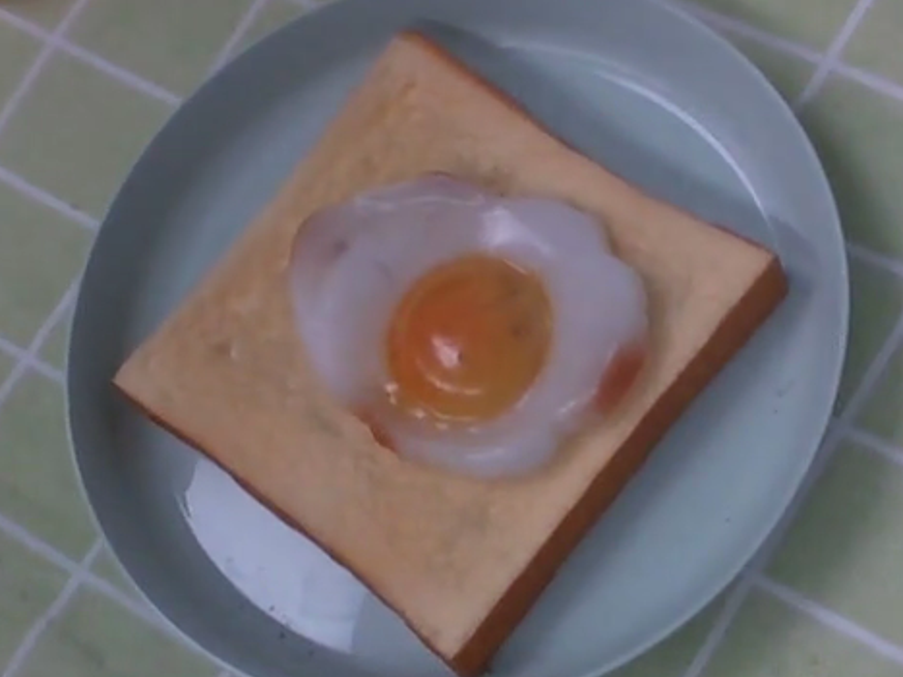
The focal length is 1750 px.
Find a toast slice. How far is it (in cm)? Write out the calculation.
Location: (455, 544)
Edge pixels: (295, 527), (595, 165)
Span in the image = sqrt((595 - 295)^2 + (527 - 165)^2) = 470 px
True span ≈ 10.9 cm
Depth = focal length * true span / span in the image = 1750 * 10.9 / 470 = 40.6 cm
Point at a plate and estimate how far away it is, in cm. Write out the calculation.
Location: (619, 70)
Edge pixels: (126, 574), (788, 110)
Span in the image = sqrt((788 - 126)^2 + (574 - 110)^2) = 808 px
True span ≈ 18.6 cm
Depth = focal length * true span / span in the image = 1750 * 18.6 / 808 = 40.3 cm
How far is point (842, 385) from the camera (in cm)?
39.9
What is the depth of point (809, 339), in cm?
39.7
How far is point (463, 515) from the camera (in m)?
0.393
